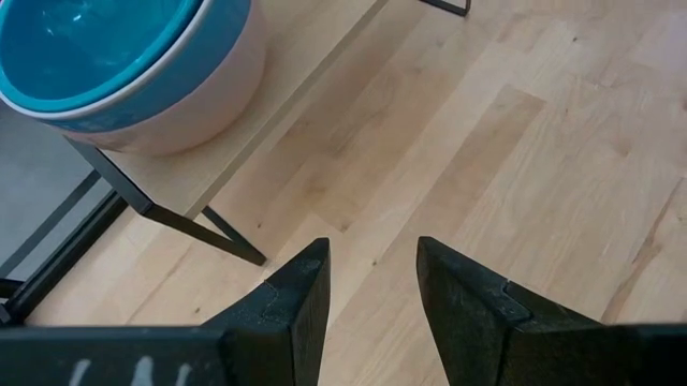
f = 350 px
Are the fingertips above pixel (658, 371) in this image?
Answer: yes
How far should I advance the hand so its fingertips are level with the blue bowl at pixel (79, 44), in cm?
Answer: 14.9
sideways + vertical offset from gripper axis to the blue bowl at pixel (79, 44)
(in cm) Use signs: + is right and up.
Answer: -18.6, 7.3
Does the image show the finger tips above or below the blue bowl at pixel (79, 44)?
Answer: below
